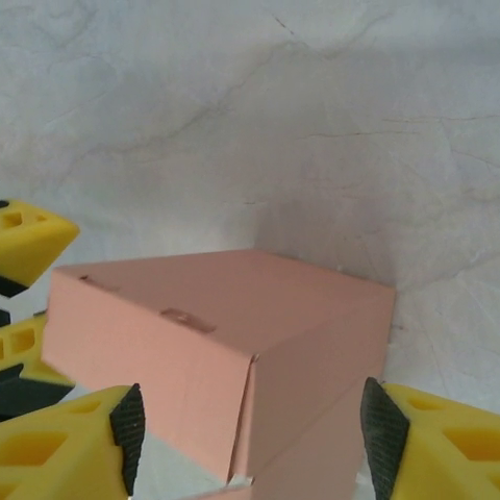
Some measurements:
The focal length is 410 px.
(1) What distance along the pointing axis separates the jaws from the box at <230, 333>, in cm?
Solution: 3.5 cm
